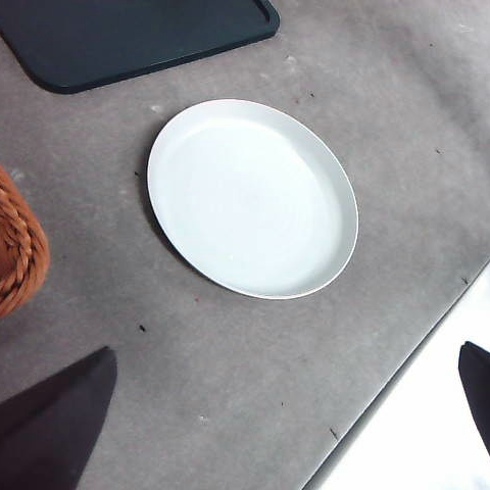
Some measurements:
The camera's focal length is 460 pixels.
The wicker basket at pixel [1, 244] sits 20.8 cm from the gripper's fingertips.
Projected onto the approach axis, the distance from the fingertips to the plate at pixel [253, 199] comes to 28.2 cm.
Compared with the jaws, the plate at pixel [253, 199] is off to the left.
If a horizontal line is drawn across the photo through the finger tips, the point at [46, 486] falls below it.
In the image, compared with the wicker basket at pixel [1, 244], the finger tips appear lower.
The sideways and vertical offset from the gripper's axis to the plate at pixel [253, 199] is 3.2 cm left and 3.1 cm down.
